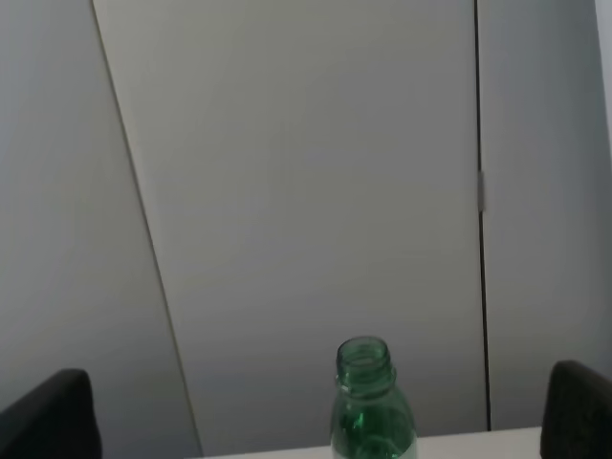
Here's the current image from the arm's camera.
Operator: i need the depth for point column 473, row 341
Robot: About 29.3 inches
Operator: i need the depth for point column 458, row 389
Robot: About 30.1 inches
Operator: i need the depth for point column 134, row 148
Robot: About 26.2 inches
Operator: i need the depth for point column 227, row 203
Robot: About 27.2 inches
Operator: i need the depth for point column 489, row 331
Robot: About 29.1 inches
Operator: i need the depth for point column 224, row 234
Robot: About 27.8 inches
